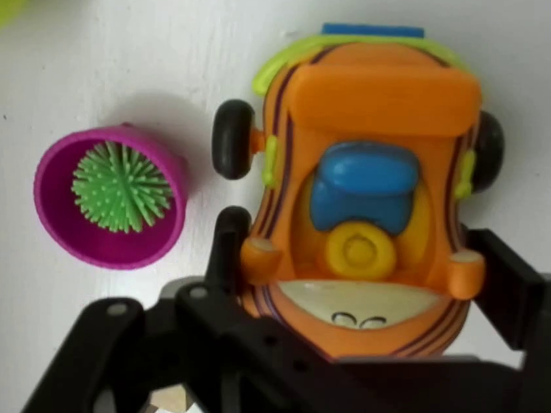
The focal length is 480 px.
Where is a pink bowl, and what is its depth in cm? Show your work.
Pixel: (103, 248)
Endpoints: (34, 197), (187, 197)
Apparent span = 187 - 34 = 153 px
Physical span ≈ 5.7 cm
Depth = focal length * physical span / apparent span = 480 * 5.7 / 153 = 17.9 cm
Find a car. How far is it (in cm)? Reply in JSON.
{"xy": [379, 140], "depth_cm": 12.9}
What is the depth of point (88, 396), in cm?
8.5
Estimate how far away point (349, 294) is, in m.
0.133
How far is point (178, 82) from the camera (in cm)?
19.6
